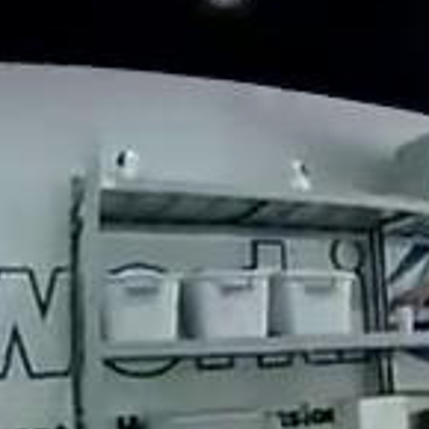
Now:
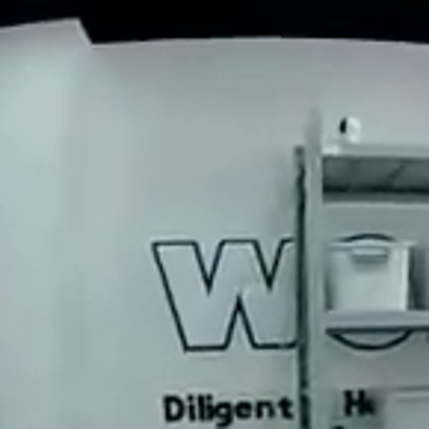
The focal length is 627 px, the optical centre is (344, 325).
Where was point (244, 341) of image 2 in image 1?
[21, 370]
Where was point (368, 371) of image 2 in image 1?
[139, 397]
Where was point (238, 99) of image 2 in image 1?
[21, 126]
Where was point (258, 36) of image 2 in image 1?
[46, 64]
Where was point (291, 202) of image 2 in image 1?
[66, 231]
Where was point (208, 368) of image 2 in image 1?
out of view
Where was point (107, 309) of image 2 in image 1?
out of view
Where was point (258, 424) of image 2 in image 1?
out of view
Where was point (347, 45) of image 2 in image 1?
[130, 77]
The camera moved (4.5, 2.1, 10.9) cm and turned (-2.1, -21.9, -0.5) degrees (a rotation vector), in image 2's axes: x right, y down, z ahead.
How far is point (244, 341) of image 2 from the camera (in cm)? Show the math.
Same point in image 1: (21, 370)
Lens distortion: too large to triangulate
Depth ≈ 251.1 cm
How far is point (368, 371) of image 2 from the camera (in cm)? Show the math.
Same point in image 1: (139, 397)
Lens distortion: too large to triangulate
Depth ≈ 253.6 cm
